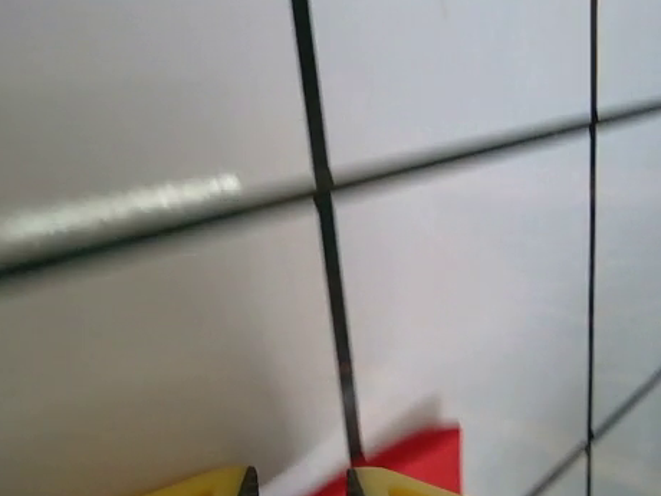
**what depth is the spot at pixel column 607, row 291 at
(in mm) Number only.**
180

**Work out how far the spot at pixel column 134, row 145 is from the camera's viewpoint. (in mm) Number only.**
75

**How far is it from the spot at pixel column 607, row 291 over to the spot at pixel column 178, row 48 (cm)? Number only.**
15.3

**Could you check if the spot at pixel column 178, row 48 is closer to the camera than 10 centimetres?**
yes

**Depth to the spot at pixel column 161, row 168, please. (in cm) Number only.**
7.8

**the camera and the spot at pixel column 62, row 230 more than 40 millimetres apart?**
yes

